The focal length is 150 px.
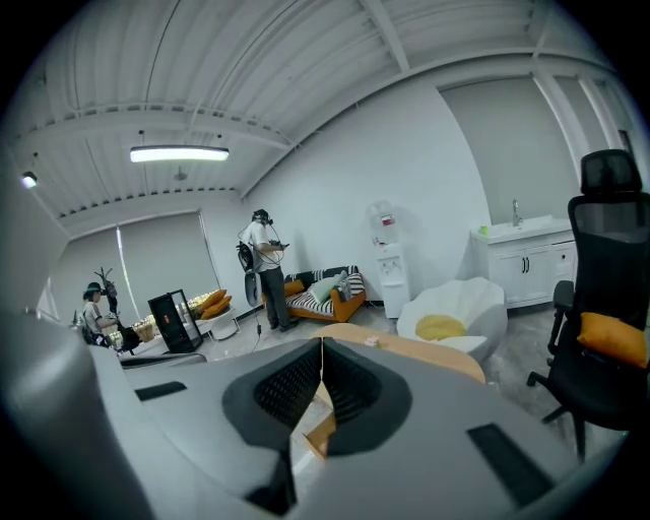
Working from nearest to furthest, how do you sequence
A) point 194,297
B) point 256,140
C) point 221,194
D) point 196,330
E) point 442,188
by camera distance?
point 442,188, point 256,140, point 196,330, point 194,297, point 221,194

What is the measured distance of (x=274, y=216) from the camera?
9.114ft

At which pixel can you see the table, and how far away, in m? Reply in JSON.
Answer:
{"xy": [415, 352], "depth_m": 0.587}

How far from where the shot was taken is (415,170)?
4.417ft

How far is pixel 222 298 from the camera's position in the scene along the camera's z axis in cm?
225.7

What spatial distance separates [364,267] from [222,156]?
2353 millimetres

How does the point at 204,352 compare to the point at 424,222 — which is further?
the point at 204,352

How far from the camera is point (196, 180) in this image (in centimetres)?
206.5

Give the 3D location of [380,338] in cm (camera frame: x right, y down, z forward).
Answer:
(31.0, 41.4, 77.7)

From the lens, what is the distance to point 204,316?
1912mm

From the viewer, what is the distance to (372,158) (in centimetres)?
156.4

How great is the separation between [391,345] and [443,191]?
5.144 feet

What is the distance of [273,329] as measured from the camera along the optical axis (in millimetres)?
2179

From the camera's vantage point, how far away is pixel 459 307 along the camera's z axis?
993 millimetres

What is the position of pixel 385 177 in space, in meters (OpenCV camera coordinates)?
(0.696, -0.998, 1.552)

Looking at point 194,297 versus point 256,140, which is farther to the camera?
point 194,297

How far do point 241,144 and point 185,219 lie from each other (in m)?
1.85

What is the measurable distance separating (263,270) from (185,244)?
2.04 m
